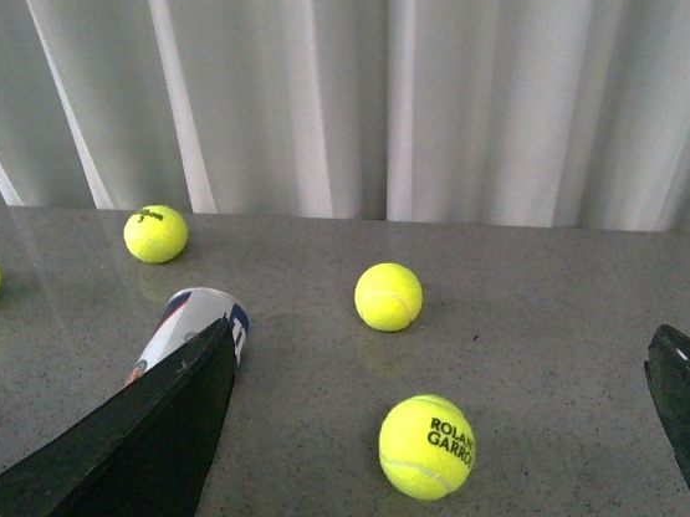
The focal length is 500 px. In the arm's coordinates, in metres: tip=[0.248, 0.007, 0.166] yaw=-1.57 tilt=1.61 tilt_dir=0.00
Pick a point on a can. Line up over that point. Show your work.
Can: pixel (194, 308)
Spot straight below the gripper: below the image
Error right in the image ≈ -0.179 m
Error up in the image ≈ 0.257 m
Image right, in the arm's axes = (cos(yaw), sin(yaw)) = (cos(-1.57), sin(-1.57)) = (0.001, -1.000)
Image up, in the arm's axes = (-sin(yaw), cos(yaw)) = (1.000, 0.001)
Move = error right · image right + error up · image up = -0.179 · (0.001, -1.000) + 0.257 · (1.000, 0.001) = (0.257, 0.179) m
Target = tip + move = (0.248, 0.007) + (0.257, 0.179) = (0.505, 0.186) m
Length of the move = √(0.257² + 0.179²) = 0.313 m
Lined up before moving (within 0.02 m)? 0.313 ≥ 0.02, so no
